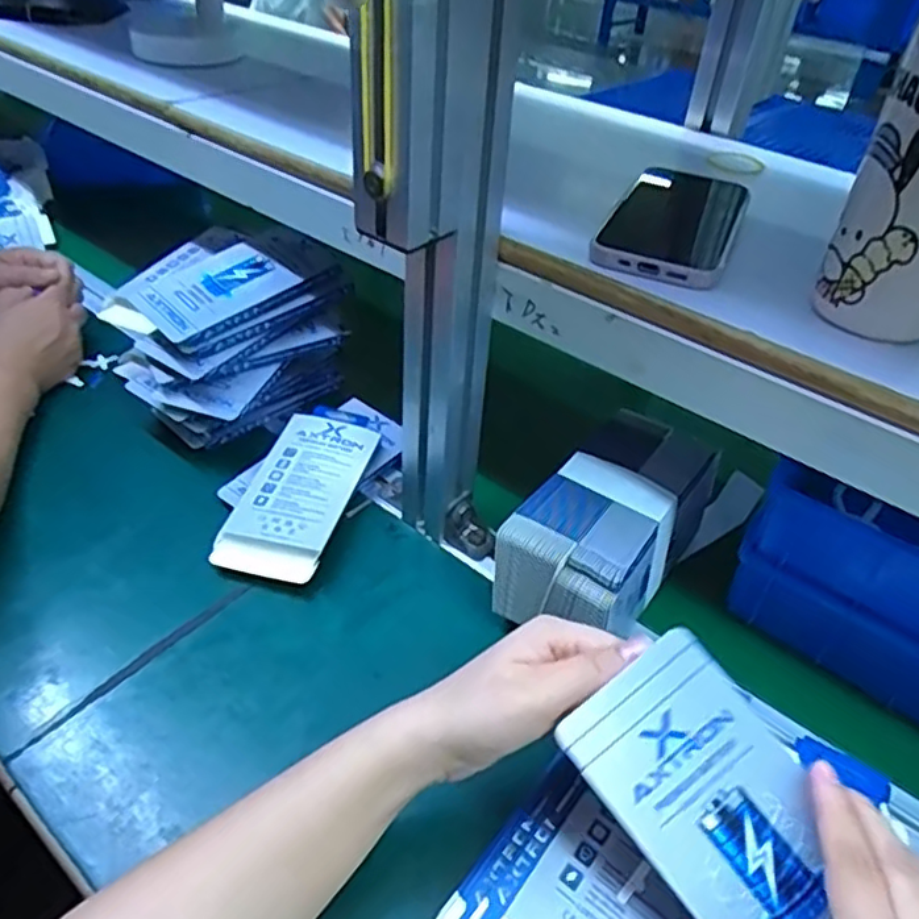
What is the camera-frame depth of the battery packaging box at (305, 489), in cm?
58.3
